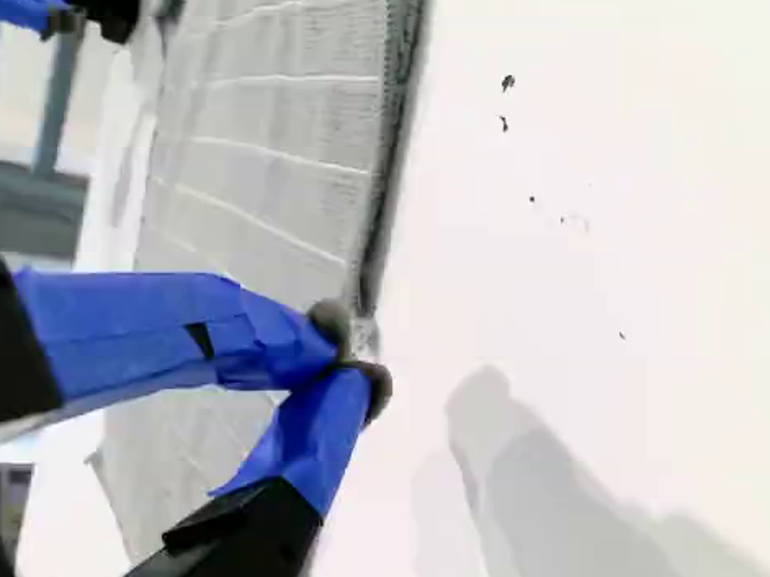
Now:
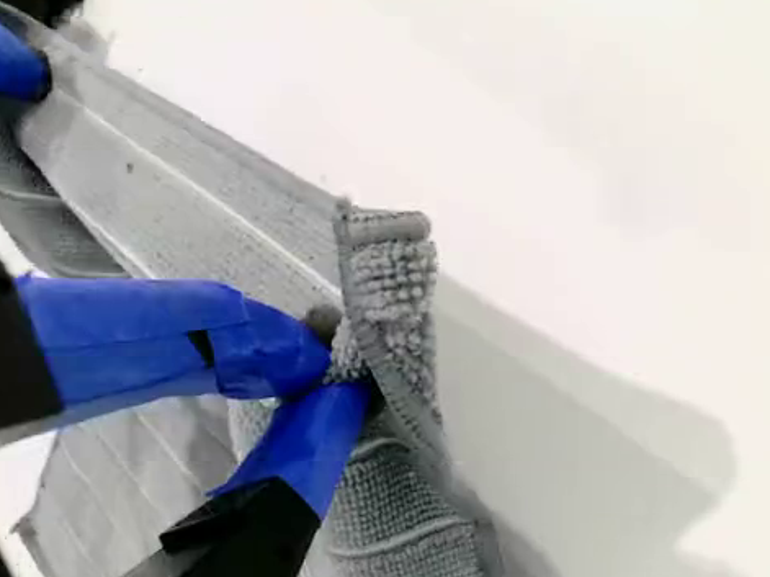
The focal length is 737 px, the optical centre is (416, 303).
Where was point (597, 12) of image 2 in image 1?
out of view
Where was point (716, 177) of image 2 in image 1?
out of view
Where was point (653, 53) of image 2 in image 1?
out of view
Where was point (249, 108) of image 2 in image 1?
out of view
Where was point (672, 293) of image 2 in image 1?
out of view
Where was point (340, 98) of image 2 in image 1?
out of view
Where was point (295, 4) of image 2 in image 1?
out of view
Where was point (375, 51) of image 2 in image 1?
out of view
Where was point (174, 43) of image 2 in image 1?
out of view
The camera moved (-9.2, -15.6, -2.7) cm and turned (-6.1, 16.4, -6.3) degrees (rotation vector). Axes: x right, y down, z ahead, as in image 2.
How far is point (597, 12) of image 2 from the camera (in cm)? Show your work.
Match in image 1: out of view, so can't triangulate
Depth by eye ≈ 21.1 cm
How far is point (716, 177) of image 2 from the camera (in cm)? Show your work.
Match in image 1: out of view, so can't triangulate
Depth by eye ≈ 18.7 cm
